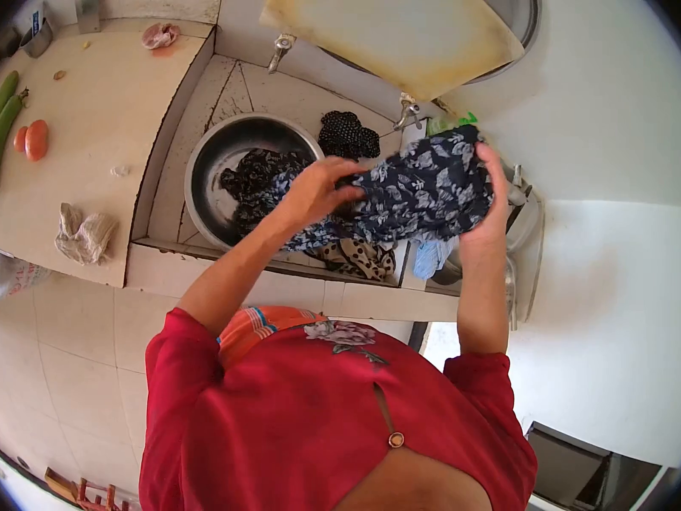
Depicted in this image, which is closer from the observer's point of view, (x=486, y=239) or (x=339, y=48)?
(x=486, y=239)

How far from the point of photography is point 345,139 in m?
0.69

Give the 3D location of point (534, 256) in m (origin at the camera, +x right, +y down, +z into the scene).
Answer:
(0.993, 0.000, 1.070)

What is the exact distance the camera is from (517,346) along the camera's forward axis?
1033 millimetres

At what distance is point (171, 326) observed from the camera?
24.5 cm

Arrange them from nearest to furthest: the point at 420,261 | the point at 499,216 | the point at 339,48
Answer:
the point at 499,216, the point at 339,48, the point at 420,261

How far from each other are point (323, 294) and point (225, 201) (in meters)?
0.34

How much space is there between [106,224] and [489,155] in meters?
0.60

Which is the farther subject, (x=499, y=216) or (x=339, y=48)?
(x=339, y=48)

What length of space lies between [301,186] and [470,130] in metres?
0.22

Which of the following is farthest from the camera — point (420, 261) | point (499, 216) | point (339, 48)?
point (420, 261)

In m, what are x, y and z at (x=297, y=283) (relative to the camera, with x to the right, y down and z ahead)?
(-0.099, 0.064, 0.595)

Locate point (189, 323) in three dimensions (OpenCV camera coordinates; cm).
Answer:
(-17.0, 7.7, 25.3)

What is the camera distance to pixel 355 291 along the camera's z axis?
658 mm

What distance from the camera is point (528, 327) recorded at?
41.53 inches

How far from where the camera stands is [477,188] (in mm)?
222

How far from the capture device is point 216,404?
0.549ft

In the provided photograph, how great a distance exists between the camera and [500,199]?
229 millimetres

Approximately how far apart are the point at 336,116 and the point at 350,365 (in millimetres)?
703

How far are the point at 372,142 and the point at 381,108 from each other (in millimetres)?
179

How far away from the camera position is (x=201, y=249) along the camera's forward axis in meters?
0.57

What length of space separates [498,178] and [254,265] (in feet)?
0.96
